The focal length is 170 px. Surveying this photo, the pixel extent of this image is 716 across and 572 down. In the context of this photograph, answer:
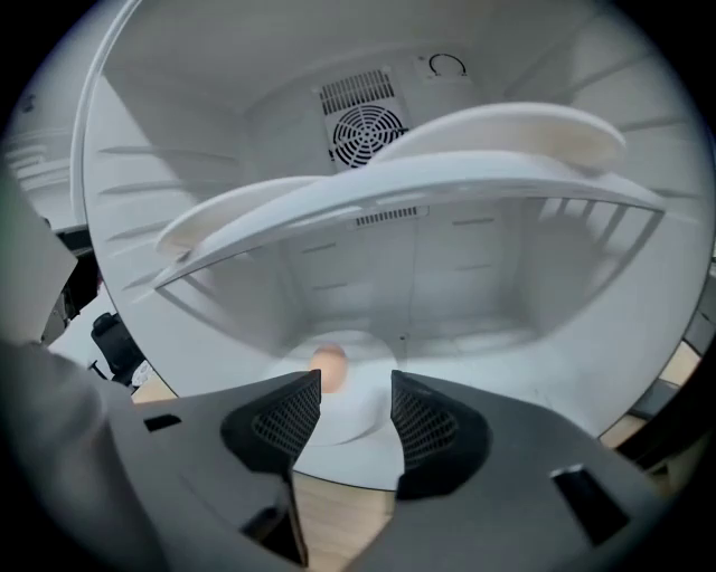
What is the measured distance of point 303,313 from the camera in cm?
28.0

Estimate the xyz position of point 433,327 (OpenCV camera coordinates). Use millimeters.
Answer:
(106, 54, 218)

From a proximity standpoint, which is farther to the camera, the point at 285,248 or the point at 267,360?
the point at 285,248

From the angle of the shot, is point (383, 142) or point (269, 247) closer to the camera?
point (383, 142)

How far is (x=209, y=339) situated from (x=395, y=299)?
0.233m

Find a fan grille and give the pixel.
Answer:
(361,129)

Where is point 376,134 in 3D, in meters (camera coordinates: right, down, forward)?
(0.022, -0.171, 0.148)

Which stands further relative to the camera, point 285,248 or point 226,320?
point 285,248

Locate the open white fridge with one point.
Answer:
(527, 302)

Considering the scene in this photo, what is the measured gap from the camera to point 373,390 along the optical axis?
160mm

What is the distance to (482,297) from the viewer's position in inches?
8.22

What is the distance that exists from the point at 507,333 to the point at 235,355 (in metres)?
0.332

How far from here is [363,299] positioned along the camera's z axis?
0.821 ft

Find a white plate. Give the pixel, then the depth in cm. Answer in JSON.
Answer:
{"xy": [356, 391], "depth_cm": 16.3}

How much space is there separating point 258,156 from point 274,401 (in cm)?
28.4

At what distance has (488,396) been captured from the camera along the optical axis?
52mm

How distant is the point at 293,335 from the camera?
265mm

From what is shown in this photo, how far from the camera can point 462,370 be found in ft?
0.499

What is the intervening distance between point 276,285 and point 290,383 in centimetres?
19.5

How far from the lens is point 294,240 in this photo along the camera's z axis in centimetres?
22.9
